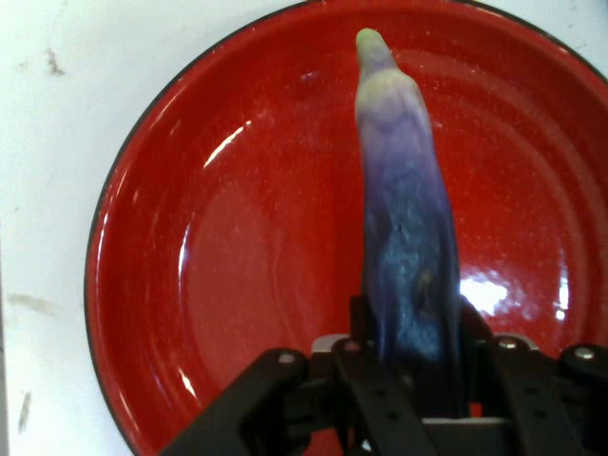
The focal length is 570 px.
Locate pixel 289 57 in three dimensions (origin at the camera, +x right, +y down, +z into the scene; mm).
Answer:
(-7, -80, 272)

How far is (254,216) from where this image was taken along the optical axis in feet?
0.91

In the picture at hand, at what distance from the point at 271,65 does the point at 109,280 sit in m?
0.12

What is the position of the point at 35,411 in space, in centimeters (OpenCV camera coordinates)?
(-13.0, 9.0, 28.1)

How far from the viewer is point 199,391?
0.26 metres

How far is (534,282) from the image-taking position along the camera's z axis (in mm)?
252

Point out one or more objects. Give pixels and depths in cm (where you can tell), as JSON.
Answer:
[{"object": "red plate", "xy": [238, 267], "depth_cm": 27.4}, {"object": "eggplant", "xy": [408, 238]}]

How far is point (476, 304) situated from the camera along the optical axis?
25.3 centimetres

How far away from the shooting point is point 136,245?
26.8cm

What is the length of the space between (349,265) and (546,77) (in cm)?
11.7

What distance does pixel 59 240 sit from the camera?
296 mm

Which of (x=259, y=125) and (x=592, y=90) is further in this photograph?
(x=259, y=125)

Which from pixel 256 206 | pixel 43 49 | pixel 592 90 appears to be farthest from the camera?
pixel 43 49

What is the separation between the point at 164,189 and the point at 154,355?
0.08m

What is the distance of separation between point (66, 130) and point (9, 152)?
33 millimetres

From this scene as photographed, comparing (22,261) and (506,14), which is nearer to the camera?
(506,14)

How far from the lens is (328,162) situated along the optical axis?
0.901 ft

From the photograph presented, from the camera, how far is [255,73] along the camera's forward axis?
272 millimetres
